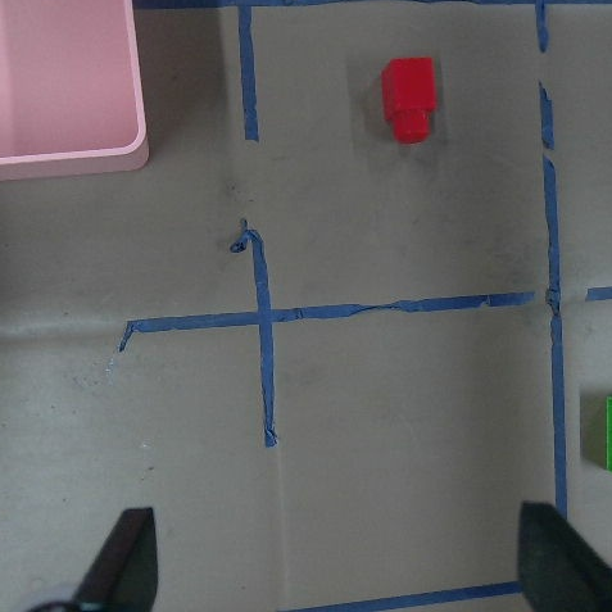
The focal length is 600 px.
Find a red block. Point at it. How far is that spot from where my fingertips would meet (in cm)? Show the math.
Where the fingertips would meet: pixel (333, 519), depth ≈ 16.0 cm
Red block: pixel (408, 100), depth ≈ 43.2 cm
Ahead = object depth − fingertip depth = 43.2 − 16.0 = 27.2 cm
Right of the fingertips ≈ 7.4 cm
Down from the fingertips ≈ -20.5 cm
Distance = √(ahead² + right² + down²) = √(27.2² + 7.4² + (-20.5)²) = 34.9 cm
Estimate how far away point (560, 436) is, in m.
0.495
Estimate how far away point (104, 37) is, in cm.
43.4
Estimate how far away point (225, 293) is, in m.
0.457
